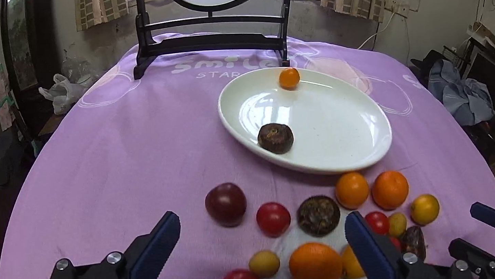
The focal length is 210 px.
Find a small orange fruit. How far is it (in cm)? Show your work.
Pixel: (289, 77)
Edge pixels: (278, 79), (300, 79)
Apparent size = 300 - 278 = 22 px
True size ≈ 3.9 cm
Distance from the camera = focal length * true size / apparent size = 210 * 3.9 / 22 = 37.2 cm
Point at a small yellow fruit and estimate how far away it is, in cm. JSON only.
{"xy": [264, 263], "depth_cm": 15.4}
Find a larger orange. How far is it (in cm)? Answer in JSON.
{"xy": [315, 265], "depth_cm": 14.0}
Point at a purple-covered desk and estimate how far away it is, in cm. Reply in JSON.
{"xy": [104, 150], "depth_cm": 24.3}
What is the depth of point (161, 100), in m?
0.327
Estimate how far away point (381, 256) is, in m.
0.070
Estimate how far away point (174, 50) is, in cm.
44.1
